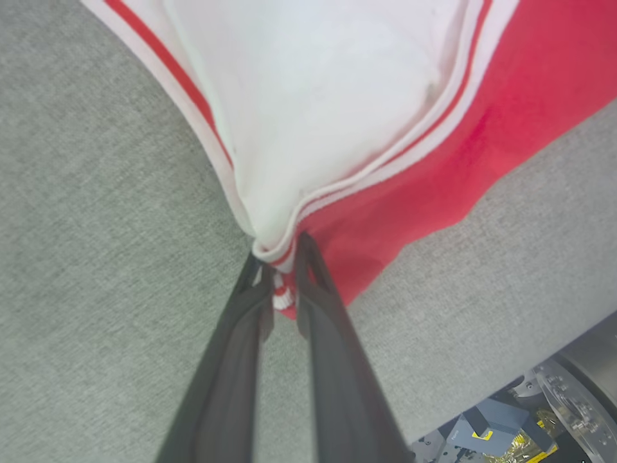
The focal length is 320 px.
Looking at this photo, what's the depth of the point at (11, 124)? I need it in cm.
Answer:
Roughly 9.6 centimeters.
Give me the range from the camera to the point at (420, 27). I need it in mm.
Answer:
The point at (420, 27) sits about 96 millimeters away.
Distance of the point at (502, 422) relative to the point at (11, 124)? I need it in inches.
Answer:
~24.8 inches
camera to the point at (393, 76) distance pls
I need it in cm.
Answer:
About 9.8 centimeters.
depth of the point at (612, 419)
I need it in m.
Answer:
The point at (612, 419) sits about 0.322 meters away.
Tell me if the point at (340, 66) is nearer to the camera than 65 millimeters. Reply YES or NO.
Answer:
NO
